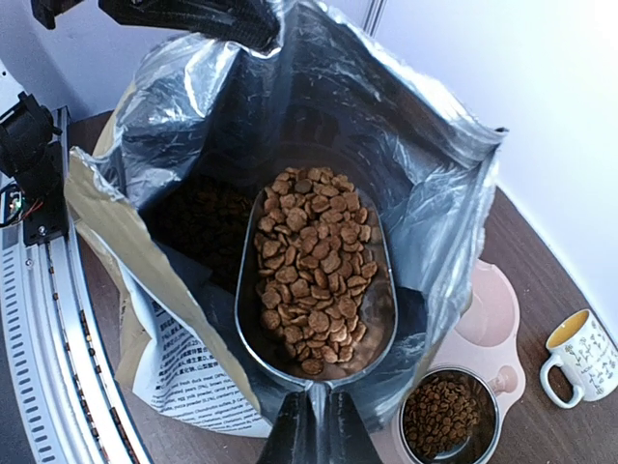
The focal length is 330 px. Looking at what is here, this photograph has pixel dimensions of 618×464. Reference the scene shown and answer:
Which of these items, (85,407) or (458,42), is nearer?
(85,407)

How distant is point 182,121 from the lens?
0.396 feet

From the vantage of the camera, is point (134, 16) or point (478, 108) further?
point (478, 108)

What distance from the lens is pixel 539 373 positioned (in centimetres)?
36.7

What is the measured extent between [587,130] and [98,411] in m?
0.80

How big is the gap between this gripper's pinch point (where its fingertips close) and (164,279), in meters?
0.06

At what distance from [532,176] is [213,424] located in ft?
2.15

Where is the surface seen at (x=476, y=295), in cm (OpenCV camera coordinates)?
(22.7, 9.1, 41.4)

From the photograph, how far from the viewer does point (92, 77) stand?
0.47 metres

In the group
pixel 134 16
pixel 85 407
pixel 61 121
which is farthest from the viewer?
pixel 61 121

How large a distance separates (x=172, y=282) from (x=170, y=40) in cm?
9.2

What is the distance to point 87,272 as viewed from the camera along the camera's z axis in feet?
1.08

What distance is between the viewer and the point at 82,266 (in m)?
0.33

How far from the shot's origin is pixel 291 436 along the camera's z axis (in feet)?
0.22

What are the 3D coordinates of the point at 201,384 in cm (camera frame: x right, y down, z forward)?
(-5.6, 7.7, 14.4)

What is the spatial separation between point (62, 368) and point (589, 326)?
0.66 metres

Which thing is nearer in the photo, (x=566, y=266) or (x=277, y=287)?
(x=277, y=287)

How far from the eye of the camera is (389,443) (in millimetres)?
256

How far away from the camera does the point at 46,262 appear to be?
31.7cm

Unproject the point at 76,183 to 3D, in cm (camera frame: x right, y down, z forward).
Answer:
(-7.7, -1.5, 8.6)

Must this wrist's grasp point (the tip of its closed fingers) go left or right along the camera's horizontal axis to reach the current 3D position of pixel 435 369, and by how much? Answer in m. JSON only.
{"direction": "right", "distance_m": 0.124}

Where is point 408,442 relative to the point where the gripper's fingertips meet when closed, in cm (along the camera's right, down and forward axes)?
(9.5, 16.1, 18.3)

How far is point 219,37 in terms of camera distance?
113 mm

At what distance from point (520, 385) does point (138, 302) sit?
396 mm

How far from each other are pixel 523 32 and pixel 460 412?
0.63 metres

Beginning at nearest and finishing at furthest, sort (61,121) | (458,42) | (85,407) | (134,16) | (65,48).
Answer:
1. (134,16)
2. (85,407)
3. (65,48)
4. (61,121)
5. (458,42)

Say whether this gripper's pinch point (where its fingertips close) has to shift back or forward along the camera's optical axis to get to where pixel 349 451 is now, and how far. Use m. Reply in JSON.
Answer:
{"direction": "back", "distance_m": 0.032}
